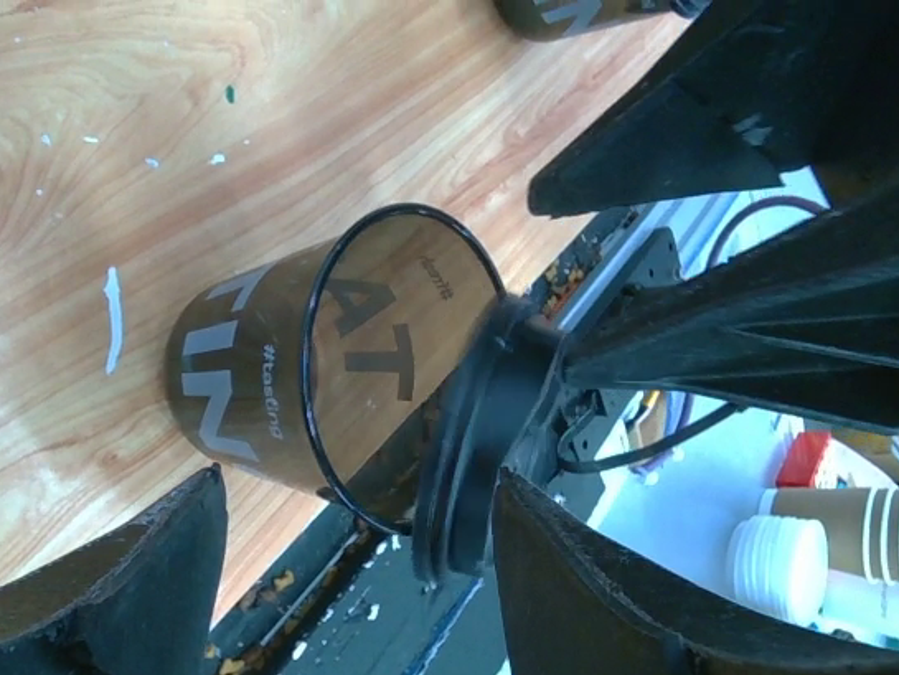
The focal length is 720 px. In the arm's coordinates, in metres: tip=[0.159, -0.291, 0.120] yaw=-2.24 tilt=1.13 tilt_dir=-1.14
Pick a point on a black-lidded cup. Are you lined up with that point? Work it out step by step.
Black-lidded cup: at (263, 380)
Going straight down, the gripper lands at: (118, 465)
Error right in the image ~ 0.003 m
Error up in the image ~ 0.024 m
Image right, in the arm's axes = (cos(yaw), sin(yaw)) = (cos(-2.24), sin(-2.24)) = (-0.620, -0.784)
Image up, in the arm's axes = (-sin(yaw), cos(yaw)) = (0.784, -0.620)
Move = error right * image right + error up * image up = 0.003 * (-0.620, -0.784) + 0.024 * (0.784, -0.620) = (0.017, -0.017) m
Target = tip + move = (0.159, -0.291) + (0.017, -0.017) = (0.176, -0.308) m
Distance to move = sqrt(0.017**2 + (-0.017)**2) = 0.024 m
Lined up (within 0.02 m)? 0.024 >= 0.02, so no
